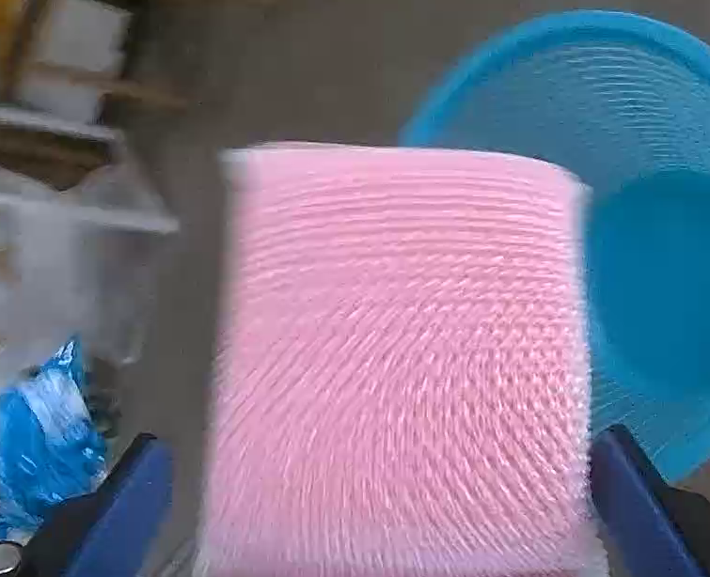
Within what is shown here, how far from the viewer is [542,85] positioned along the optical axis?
302 mm

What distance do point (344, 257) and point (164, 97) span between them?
1.156 m

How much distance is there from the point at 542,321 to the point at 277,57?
0.895m

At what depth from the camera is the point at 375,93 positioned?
708 mm

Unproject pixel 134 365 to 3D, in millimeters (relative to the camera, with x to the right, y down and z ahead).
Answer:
(-523, 181, 1300)

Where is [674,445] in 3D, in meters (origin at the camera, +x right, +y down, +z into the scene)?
(0.137, 0.068, 0.217)

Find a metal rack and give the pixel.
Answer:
[7, 193]

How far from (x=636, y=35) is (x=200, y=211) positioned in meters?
0.945

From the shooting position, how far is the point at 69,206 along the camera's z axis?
1023 millimetres

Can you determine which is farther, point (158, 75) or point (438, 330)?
point (158, 75)

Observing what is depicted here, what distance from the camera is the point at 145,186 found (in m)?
1.306

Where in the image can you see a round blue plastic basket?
[694, 248]

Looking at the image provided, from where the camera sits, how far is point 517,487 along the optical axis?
0.110m

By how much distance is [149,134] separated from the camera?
1364mm

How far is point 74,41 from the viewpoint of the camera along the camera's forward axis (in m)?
1.494

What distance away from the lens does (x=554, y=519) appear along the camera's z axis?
106 mm

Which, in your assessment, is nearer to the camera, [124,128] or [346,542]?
[346,542]

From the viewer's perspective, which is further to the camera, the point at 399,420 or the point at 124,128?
the point at 124,128

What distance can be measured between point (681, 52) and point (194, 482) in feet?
3.425
